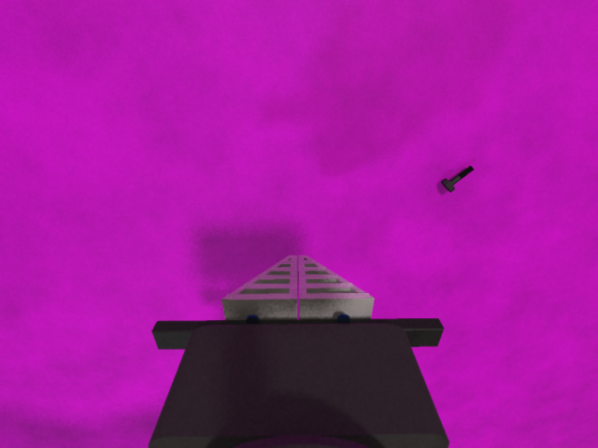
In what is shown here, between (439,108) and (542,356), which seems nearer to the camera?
(439,108)

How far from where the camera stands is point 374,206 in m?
0.197

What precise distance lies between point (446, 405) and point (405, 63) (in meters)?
0.341

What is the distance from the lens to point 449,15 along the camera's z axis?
0.148 meters

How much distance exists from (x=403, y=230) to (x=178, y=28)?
0.593 feet

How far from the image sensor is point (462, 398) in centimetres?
30.8

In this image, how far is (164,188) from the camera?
0.598 feet

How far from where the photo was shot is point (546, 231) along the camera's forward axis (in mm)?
214

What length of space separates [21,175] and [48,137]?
0.107 ft

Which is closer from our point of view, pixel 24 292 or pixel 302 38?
pixel 302 38

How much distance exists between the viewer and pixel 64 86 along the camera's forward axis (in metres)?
0.153

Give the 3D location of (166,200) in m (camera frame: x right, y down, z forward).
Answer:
(-0.086, -0.015, 0.186)

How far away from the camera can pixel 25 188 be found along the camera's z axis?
0.177 m

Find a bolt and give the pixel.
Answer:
(456, 179)

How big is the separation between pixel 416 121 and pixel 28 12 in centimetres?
20.7

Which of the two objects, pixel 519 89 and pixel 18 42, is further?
pixel 519 89

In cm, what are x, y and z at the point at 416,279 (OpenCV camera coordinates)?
(9.3, 4.4, 22.8)

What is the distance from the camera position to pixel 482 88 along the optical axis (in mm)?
165
